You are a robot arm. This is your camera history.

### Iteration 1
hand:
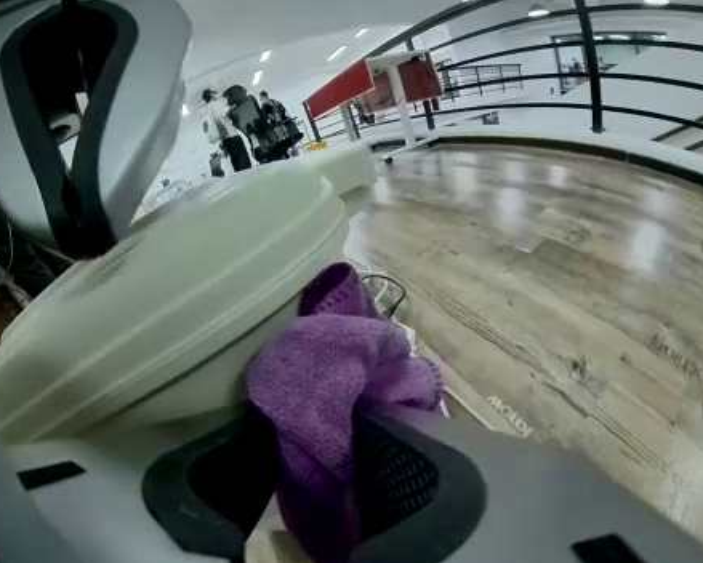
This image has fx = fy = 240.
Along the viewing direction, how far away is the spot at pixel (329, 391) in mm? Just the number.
78
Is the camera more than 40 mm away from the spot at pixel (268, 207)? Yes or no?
yes

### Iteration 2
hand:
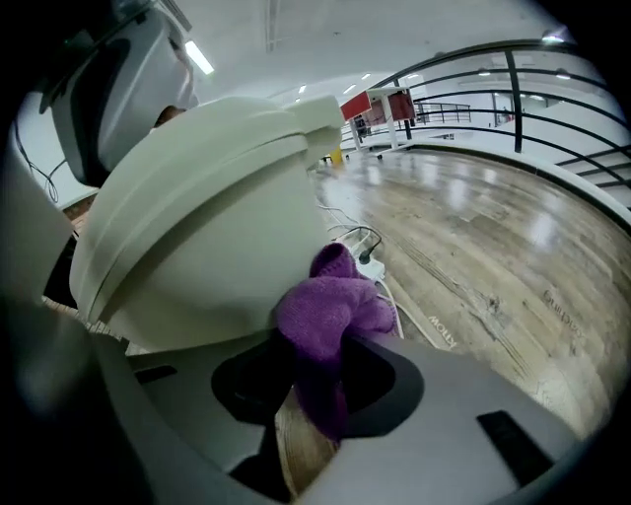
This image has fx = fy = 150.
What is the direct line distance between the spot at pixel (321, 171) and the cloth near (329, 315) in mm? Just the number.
2309
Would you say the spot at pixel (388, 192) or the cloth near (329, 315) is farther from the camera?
spot at pixel (388, 192)
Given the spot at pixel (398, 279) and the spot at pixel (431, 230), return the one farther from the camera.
spot at pixel (431, 230)
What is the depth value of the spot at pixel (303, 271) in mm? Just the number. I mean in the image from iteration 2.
103
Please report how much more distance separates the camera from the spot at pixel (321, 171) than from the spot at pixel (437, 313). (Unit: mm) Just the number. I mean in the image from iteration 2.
1737
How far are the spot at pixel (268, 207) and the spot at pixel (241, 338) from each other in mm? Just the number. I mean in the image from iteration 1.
48
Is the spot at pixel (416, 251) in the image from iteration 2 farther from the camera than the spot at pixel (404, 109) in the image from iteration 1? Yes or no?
no
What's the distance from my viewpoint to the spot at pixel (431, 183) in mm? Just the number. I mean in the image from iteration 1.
1177
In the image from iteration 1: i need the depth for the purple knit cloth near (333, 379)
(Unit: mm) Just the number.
79
